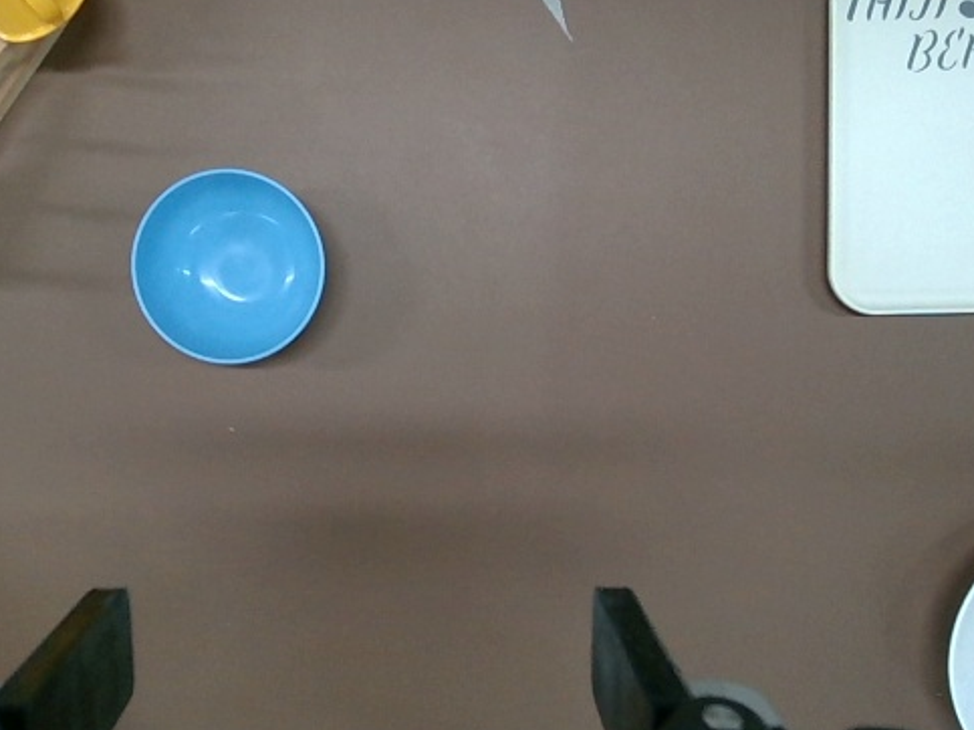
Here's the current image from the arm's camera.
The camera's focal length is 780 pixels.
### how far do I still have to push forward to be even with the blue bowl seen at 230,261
That'd be 416 mm.

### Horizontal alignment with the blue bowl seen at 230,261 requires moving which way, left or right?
left

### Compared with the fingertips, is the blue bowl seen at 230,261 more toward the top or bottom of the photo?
The blue bowl seen at 230,261 is nearer the top of the photo than the fingertips.

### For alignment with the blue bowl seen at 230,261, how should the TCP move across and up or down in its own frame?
It's 125 mm left and 62 mm up.

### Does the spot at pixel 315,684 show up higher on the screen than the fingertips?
No.

